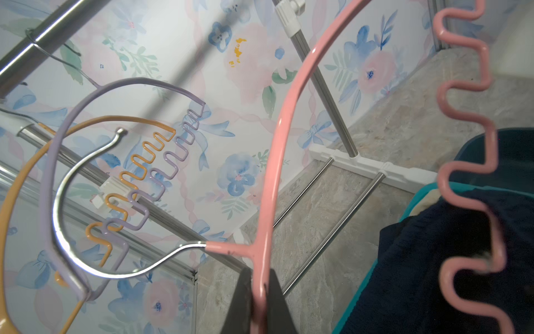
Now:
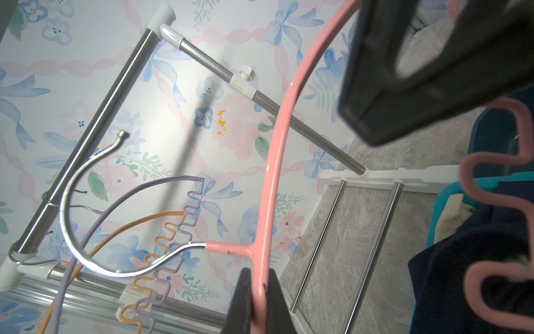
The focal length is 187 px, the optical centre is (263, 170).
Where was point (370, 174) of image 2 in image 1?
[359, 160]
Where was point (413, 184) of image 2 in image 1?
[394, 178]
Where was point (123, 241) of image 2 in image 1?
[91, 137]
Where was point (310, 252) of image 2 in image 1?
[280, 211]
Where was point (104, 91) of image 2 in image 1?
out of view
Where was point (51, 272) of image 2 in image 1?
[23, 130]
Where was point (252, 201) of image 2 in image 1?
[241, 148]
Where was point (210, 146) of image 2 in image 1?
[217, 73]
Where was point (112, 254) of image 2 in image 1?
[76, 147]
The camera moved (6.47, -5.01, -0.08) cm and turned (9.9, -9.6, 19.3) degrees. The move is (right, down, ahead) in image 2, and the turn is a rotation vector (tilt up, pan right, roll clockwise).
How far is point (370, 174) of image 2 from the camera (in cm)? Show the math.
Same point in image 1: (359, 160)
Lens distortion: small
With the camera's turn undone = (359, 160) rotated by (-9.9, 9.6, -19.3) degrees = (397, 153)
Disparity in x = 397 - 370 = 27 px
Pixels from centre = 397 - 263 = 134 px
Depth = (focal length * move right - pixels from centre * move ahead) / disparity = (187 * 6.47 - 134 * (-0.08)) / 27 = (1209.89 - (-10.72)) / 27 = 1220.61 / 27 = 45.2 cm
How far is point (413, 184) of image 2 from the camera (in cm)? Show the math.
Same point in image 1: (394, 178)
Lens distortion: small
With the camera's turn undone = (394, 178) rotated by (-9.9, 9.6, -19.3) degrees = (447, 157)
Disparity in x = 447 - 413 = 34 px
Pixels from centre = 447 - 263 = 184 px
Depth = (focal length * move right - pixels from centre * move ahead) / disparity = (187 * 6.47 - 184 * (-0.08)) / 34 = (1209.89 - (-14.72)) / 34 = 1224.61 / 34 = 36.0 cm
